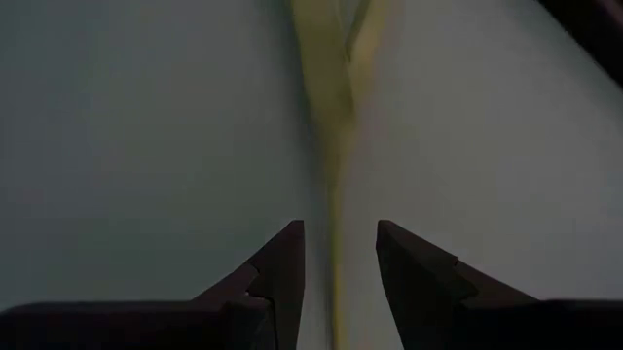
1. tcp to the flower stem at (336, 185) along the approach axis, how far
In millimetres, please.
22 millimetres
